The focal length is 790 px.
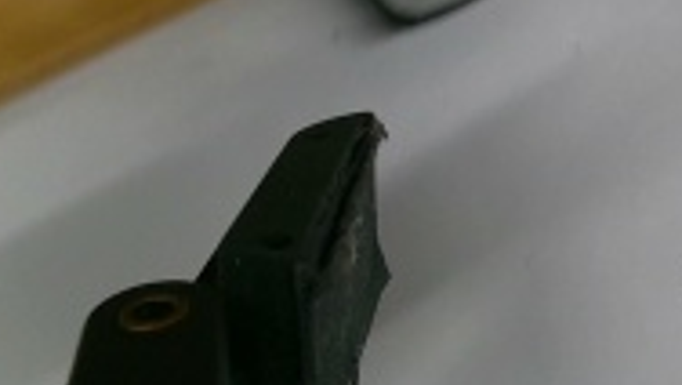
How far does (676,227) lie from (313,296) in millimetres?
120

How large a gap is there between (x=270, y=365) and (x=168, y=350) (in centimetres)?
1.3

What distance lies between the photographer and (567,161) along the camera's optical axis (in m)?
0.17

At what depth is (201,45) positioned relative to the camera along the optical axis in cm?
17.4

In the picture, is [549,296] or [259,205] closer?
[259,205]

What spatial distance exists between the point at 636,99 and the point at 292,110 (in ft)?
0.26

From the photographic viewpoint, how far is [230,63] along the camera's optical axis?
17.3cm

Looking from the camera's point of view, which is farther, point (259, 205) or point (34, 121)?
point (34, 121)

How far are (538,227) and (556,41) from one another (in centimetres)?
4.4

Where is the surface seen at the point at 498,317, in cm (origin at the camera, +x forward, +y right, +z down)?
(16.4, 3.3, 2.6)

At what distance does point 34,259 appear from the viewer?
164mm

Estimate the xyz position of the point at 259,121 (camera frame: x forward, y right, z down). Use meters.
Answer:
(0.171, -0.016, -0.015)

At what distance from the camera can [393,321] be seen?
163mm

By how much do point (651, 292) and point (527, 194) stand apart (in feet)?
0.11

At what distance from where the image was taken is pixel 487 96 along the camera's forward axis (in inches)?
6.84

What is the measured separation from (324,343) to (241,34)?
107 millimetres

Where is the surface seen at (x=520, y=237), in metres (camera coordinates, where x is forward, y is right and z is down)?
(0.167, 0.039, 0.010)

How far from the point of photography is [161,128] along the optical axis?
170mm

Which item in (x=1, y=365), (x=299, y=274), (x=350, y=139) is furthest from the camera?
(x=1, y=365)

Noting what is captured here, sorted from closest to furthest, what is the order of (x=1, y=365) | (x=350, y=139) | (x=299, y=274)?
(x=299, y=274)
(x=350, y=139)
(x=1, y=365)

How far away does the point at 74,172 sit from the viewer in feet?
0.55

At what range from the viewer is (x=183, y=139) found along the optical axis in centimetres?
16.9

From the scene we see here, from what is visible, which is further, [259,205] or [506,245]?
[506,245]
